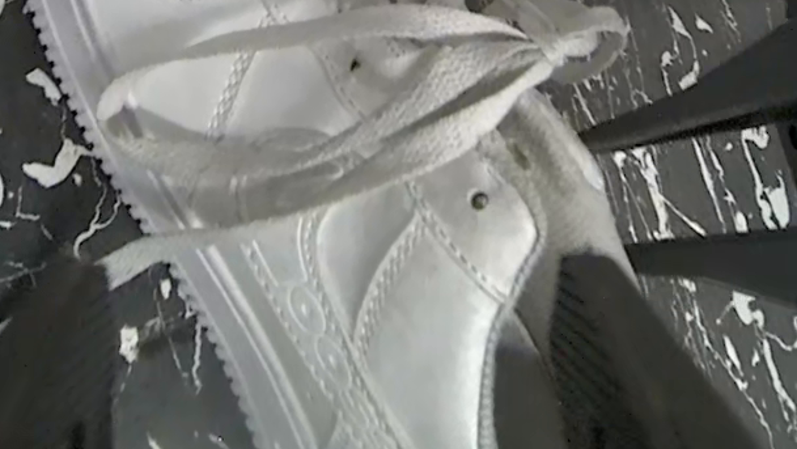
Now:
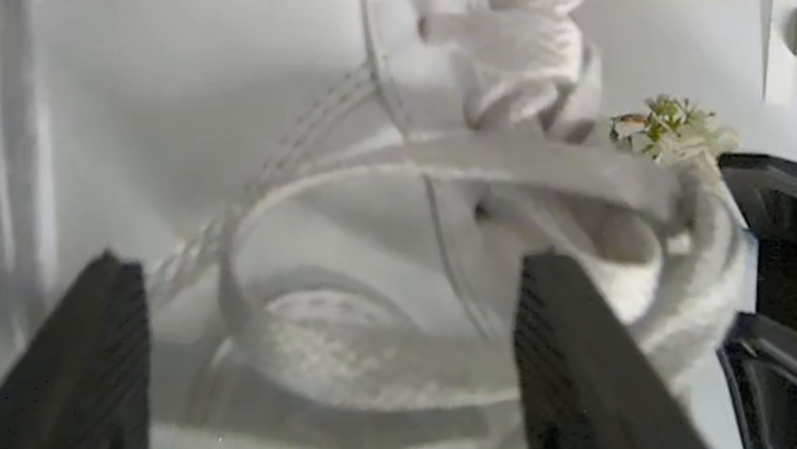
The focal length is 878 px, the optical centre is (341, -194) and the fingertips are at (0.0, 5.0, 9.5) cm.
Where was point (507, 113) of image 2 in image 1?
[343, 3]
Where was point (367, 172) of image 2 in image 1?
[277, 67]
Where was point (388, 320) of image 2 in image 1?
[311, 138]
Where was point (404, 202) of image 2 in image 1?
[308, 74]
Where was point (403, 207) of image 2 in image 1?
[309, 77]
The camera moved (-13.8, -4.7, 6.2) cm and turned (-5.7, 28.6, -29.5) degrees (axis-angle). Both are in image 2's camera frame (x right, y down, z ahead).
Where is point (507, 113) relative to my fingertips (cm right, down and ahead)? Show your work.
In image 1: (343, 3)
Lens distortion: small
Corrected for the turn = (343, 3) rotated by (5.7, -28.6, 29.5) degrees = (-205, -212)
Disparity in x = -205 − 507 = -712 px
Pixels from centre = -205 − 341 = -546 px
Depth = (focal length × move right − pixels from centre × move ahead) / disparity = (878 × (-13.8) − (-546) × 6.2) / (-712) = (-12116.4 − (-3385.2)) / (-712) = -8731.2 / (-712) = 12.3 cm
Right of the camera ≈ 2.3 cm
Down from the camera ≈ 4.0 cm
Offset = (right, down, depth) − fingertips = (2.3, 4.0, 12.3) − (0.0, 5.0, 9.5) = (2.3, -1.0, 2.8) cm
Is that point where the fingertips would close? no
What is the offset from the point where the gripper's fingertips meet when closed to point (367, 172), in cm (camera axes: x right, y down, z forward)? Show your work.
In image 1: (277, 67)
Lens distortion: small
Corrected for the turn = (277, 67) rotated by (5.7, -28.6, 29.5) degrees = (-329, -182)
Disparity in x = -329 − 367 = -696 px
Pixels from centre = -329 − 341 = -670 px
Depth = (focal length × move right − pixels from centre × move ahead) / disparity = (878 × (-13.8) − (-670) × 6.2) / (-696) = (-12116.4 − (-4154)) / (-696) = -7962.4 / (-696) = 11.4 cm
Right of the camera ≈ 0.3 cm
Down from the camera ≈ 4.4 cm
Offset = (right, down, depth) − fingertips = (0.3, 4.4, 11.4) − (0.0, 5.0, 9.5) = (0.3, -0.6, 1.9) cm
Is that point where the fingertips would close? no
